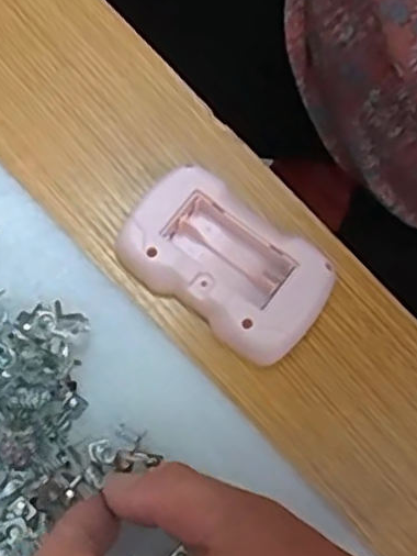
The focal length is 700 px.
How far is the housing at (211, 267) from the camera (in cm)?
28.9
